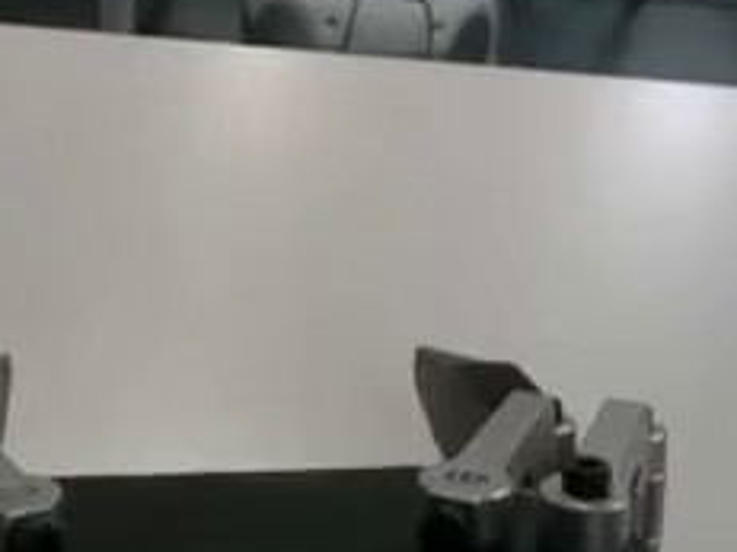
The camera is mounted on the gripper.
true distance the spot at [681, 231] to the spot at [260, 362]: 22 cm
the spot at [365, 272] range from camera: 44 cm
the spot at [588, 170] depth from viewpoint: 54 cm
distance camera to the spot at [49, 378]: 36 cm
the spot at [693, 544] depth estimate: 34 cm
